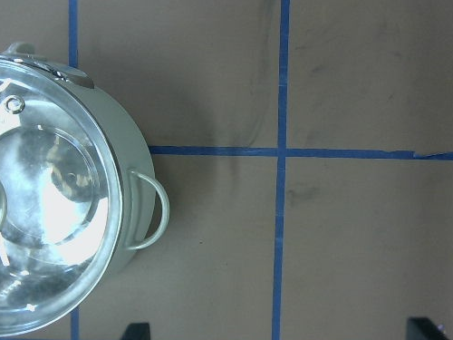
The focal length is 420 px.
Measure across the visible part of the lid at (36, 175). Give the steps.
True size: about 22.3 cm
Edge pixels: (36, 68), (36, 327)
Size in the image = 327 - 68 = 259 px
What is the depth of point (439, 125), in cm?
48.2
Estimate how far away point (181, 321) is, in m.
0.505
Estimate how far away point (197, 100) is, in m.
0.483
